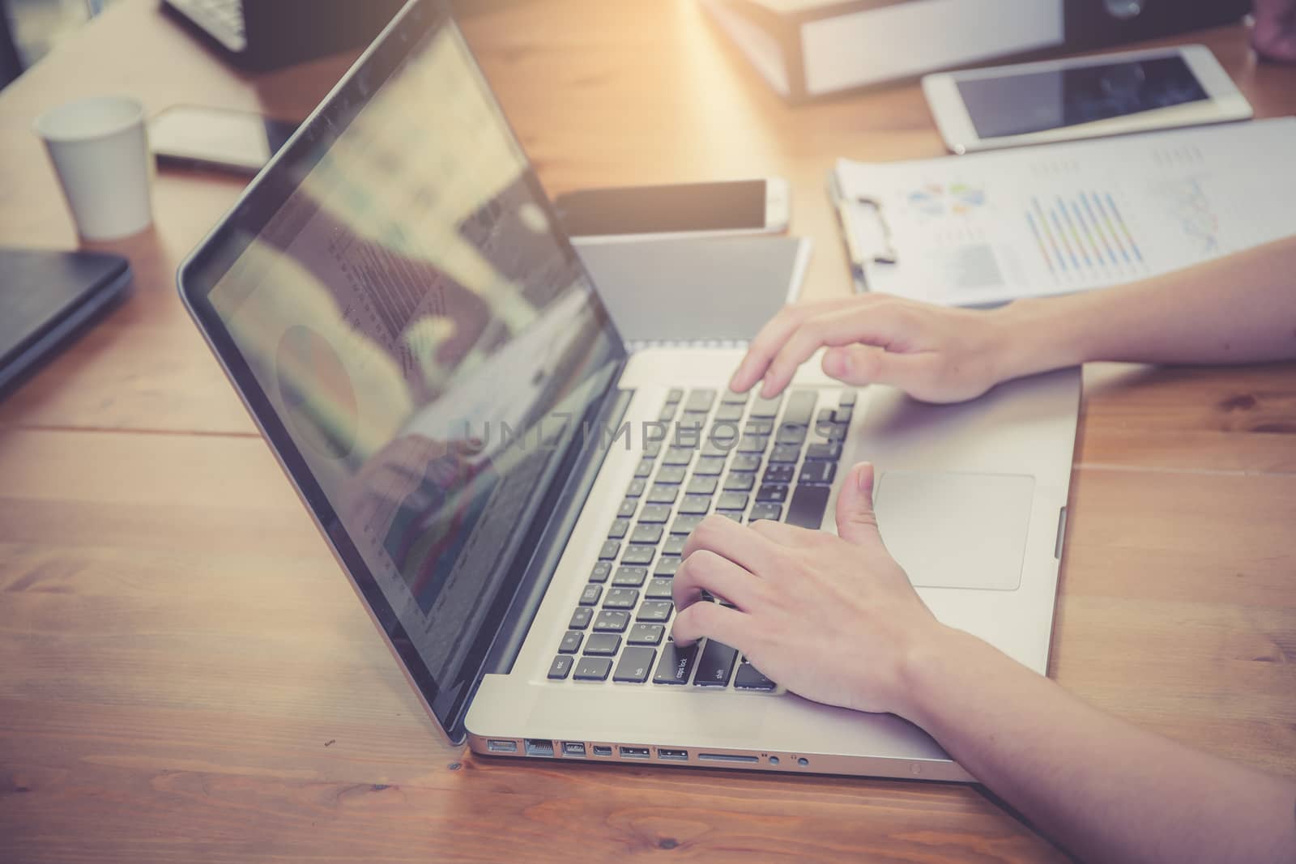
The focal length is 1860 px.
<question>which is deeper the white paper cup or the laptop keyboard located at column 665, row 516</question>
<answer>Checking the white paper cup against the laptop keyboard located at column 665, row 516, the farther from the camera turns out to be the white paper cup.</answer>
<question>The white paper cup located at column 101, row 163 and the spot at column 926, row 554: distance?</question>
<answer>The 3D distance between the white paper cup located at column 101, row 163 and the spot at column 926, row 554 comes to 61.4cm.</answer>
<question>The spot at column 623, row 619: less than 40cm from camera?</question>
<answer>No</answer>
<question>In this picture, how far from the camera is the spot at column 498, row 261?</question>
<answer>The z-distance from the camera to the spot at column 498, row 261 is 91.6cm.</answer>
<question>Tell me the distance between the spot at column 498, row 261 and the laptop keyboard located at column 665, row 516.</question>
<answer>The segment joining the spot at column 498, row 261 and the laptop keyboard located at column 665, row 516 has a length of 15.0cm.</answer>
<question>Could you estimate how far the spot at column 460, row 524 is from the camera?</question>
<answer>From where the picture was taken, the spot at column 460, row 524 is about 83.7cm away.</answer>
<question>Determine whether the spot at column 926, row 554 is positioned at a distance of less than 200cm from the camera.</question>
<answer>Yes</answer>
